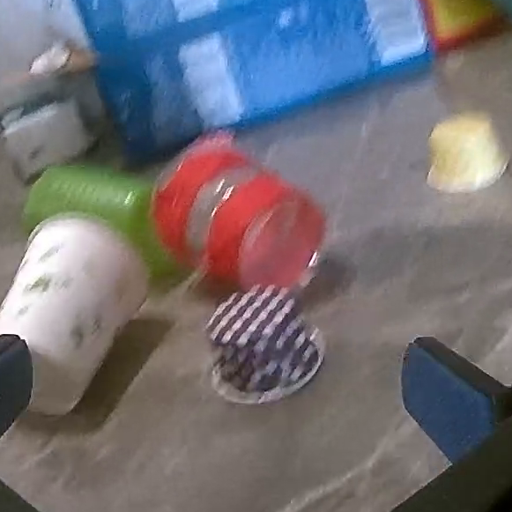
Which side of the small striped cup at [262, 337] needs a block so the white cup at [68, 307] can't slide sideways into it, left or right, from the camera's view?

Left.

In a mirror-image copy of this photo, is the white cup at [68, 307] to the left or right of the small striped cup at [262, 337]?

Right.

